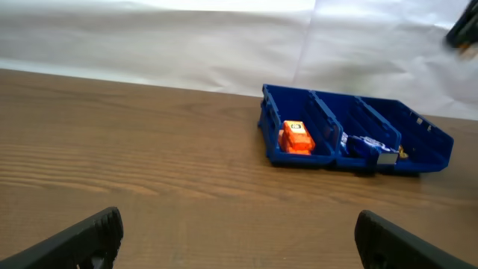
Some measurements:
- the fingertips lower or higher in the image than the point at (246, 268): higher
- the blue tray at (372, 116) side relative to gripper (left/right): right
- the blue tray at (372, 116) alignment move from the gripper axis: right 8.8 inches / down 3.4 inches
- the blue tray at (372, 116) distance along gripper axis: 13.4 inches
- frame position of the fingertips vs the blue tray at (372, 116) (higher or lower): lower
